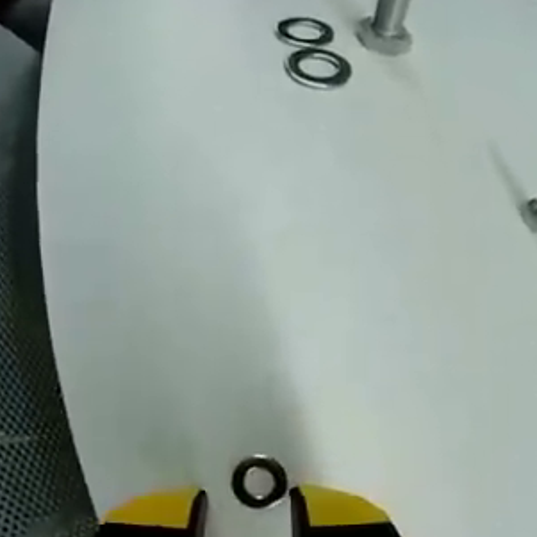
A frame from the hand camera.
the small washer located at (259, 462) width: 2.0 cm
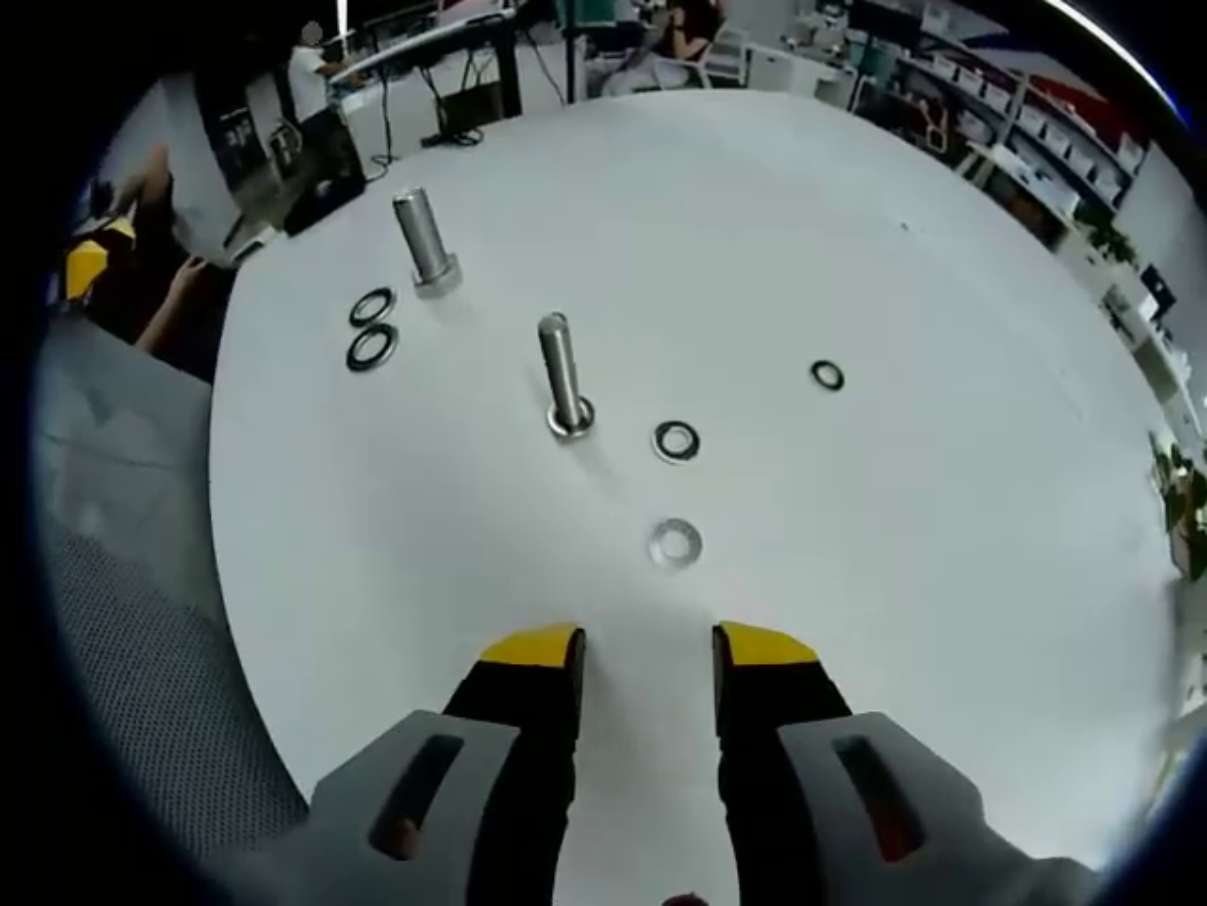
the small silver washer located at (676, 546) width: 2.0 cm
